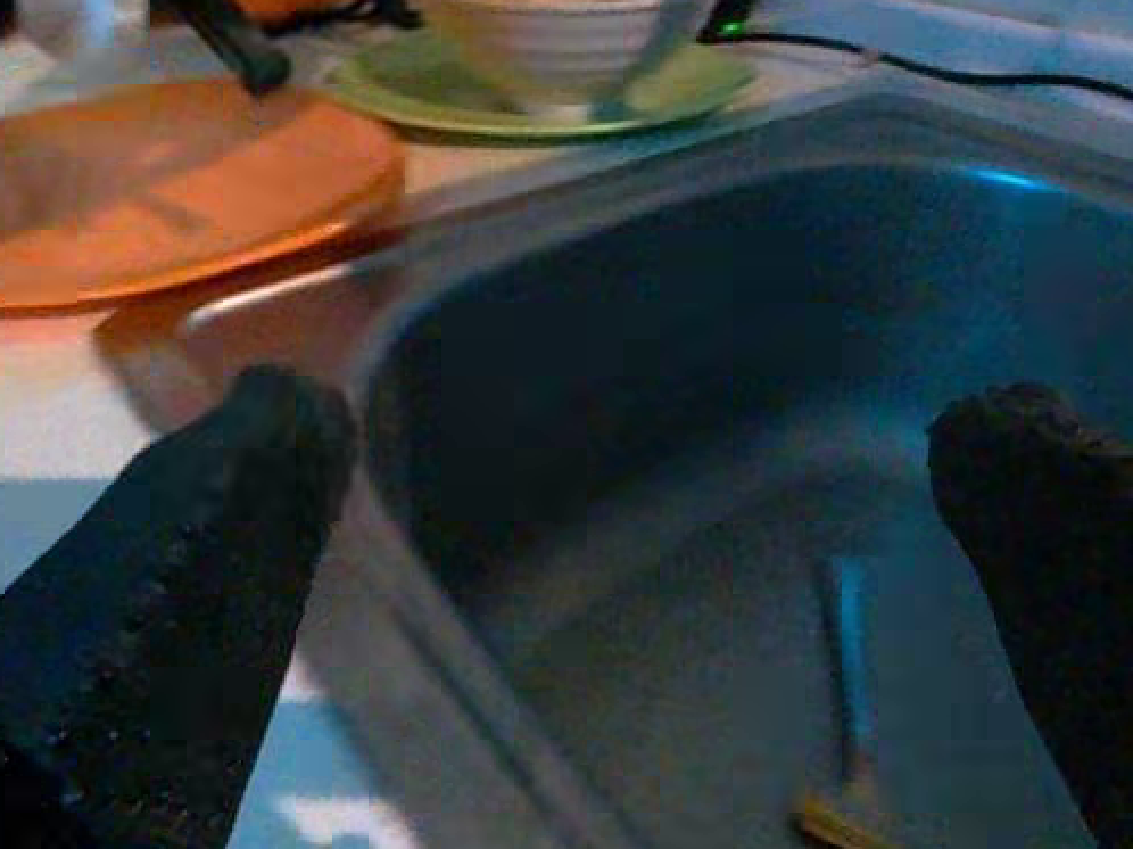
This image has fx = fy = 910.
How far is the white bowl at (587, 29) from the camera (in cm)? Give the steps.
True size ≈ 12.3 cm
Opposite edges: (435, 29), (697, 29)
Size in pixels = 697 - 435 = 262 px
Depth = focal length · true size / size in pixels = 910 · 12.3 / 262 = 42.7 cm
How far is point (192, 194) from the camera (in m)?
0.36
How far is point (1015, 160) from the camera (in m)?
0.42
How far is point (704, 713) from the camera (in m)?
0.37
